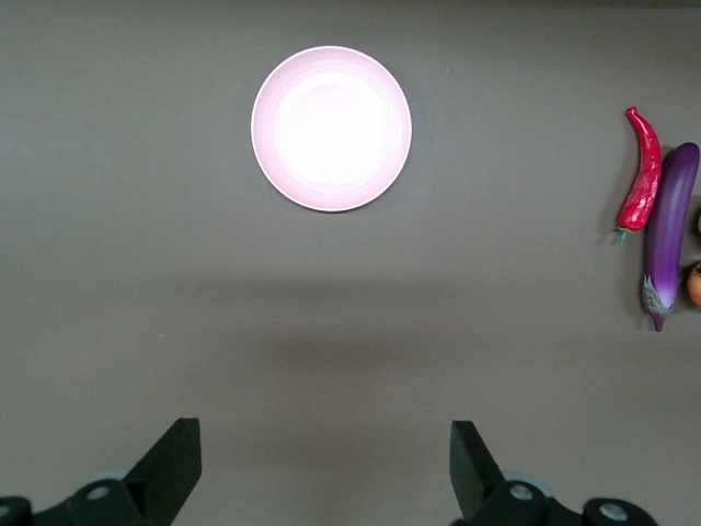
Q1. I'd like the distance from the camera to point column 512, row 144. Measure in cm. A rough figure will do.
A1. 55

Q2. how far is it point column 541, row 341 to point column 375, row 83
Measure in cm. A rough figure will do.
A2. 41

Q3. Estimate the true distance between point column 140, row 319 and point column 619, row 169. Measure in cm. A rough figure will do.
A3. 68

Q4. I'd like to know the distance between point column 331, row 452 and point column 512, row 144. Measure in cm. A rough figure will do.
A4. 49

Q5. Estimate the camera's range to point column 619, row 169. Measure in cm. A rough figure will do.
A5. 56

Q6. Camera-to-point column 469, row 52 range? Measure in cm. A rough figure will do.
A6. 54

Q7. How far into the scene is point column 541, row 341, counting from the camera? Measure in cm. A rough figure will do.
A7. 59

Q8. Point column 331, row 452 vs point column 375, row 83: is the first one farther from the camera? (yes/no)
A8. yes

